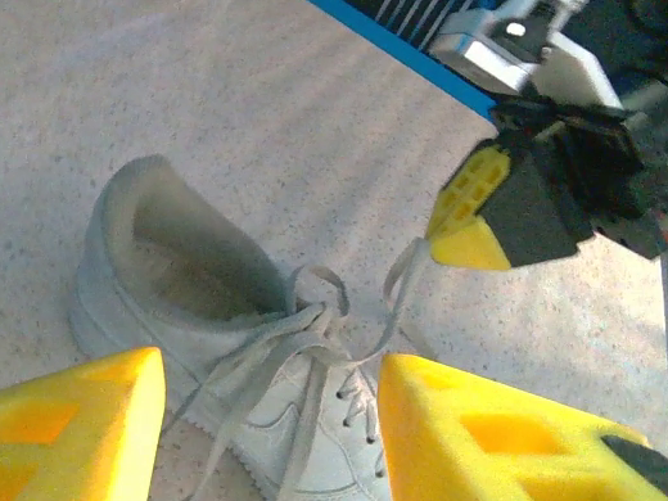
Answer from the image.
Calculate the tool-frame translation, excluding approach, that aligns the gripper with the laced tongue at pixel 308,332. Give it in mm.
15 mm to the right, 69 mm down
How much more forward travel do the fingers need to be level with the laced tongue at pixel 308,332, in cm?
~9 cm
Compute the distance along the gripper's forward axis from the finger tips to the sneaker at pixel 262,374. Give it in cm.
~8 cm
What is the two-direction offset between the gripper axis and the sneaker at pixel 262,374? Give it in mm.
4 mm to the left, 83 mm down
